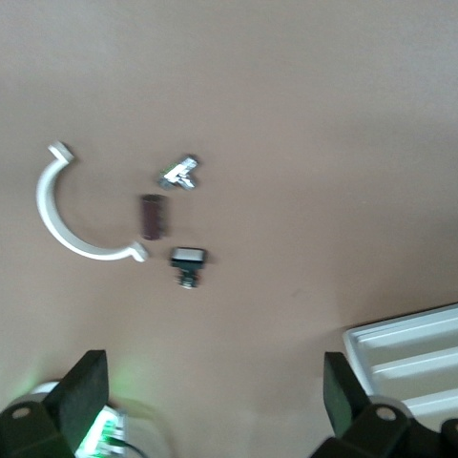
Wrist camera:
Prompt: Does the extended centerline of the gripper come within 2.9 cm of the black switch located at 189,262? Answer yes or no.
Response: No.

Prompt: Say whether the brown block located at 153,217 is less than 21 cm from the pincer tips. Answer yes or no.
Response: No.

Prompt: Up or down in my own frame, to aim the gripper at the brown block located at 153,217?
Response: You'd move up.

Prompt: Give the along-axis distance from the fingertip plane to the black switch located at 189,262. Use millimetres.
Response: Close to 378 mm.

